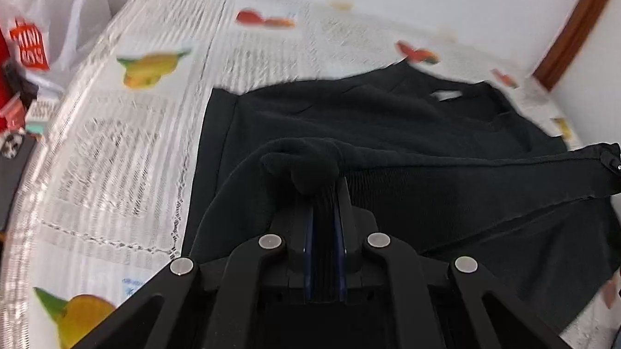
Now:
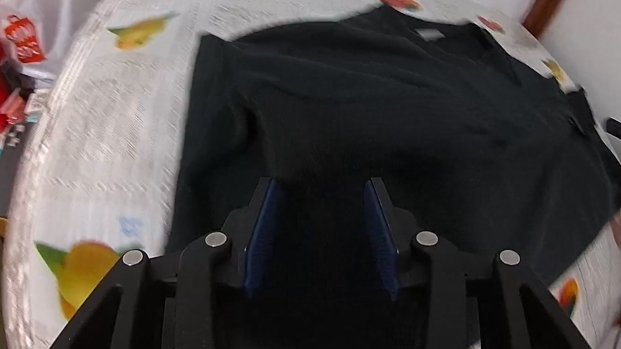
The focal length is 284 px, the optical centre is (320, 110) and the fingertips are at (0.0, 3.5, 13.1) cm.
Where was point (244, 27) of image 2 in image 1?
[259, 74]
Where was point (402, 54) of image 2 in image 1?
[419, 118]
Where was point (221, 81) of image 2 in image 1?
[234, 143]
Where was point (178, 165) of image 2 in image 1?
[185, 229]
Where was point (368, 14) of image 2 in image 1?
[386, 69]
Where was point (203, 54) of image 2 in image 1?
[215, 106]
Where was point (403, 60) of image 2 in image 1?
[419, 124]
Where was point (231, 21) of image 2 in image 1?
[246, 67]
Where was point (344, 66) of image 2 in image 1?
[360, 133]
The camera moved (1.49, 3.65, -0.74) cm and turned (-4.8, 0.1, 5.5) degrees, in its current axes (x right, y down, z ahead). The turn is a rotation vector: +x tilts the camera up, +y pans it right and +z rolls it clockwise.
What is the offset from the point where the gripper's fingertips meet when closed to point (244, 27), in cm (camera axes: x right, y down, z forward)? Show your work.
Same point in image 1: (259, 74)
Lens distortion: too large to triangulate
Depth: about 29.7 cm
Right of the camera: about -8.5 cm
Down from the camera: about -9.3 cm
Offset = (right, down, depth) - fingertips = (-8.5, -9.3, 29.7) - (0.0, 3.5, 13.1) = (-8.5, -12.8, 16.6) cm
Between the fingers? no
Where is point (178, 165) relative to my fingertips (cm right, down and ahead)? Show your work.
Same point in image 1: (185, 229)
Lens distortion: too large to triangulate
Depth: about 17.8 cm
Right of the camera: about -9.9 cm
Down from the camera: about 3.8 cm
Offset = (right, down, depth) - fingertips = (-9.9, 3.8, 17.8) - (0.0, 3.5, 13.1) = (-9.9, 0.3, 4.7) cm
Between the fingers? no
